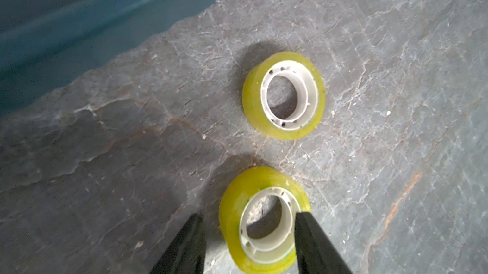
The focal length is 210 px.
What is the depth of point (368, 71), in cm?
15.9
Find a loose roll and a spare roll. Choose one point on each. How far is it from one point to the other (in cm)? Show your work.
Loose roll: pixel (238, 202), depth ≈ 10.7 cm
Spare roll: pixel (251, 100), depth ≈ 11.5 cm
Offset across the image ≈ 4.9 cm
Depth offset = 11.5 - 10.7 = 0.8 cm
Straight-line distance = √(offset across the image² + depth offset²) = √(4.9² + 0.8²) = 5.0 cm
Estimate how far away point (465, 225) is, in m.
0.19
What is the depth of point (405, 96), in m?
0.17
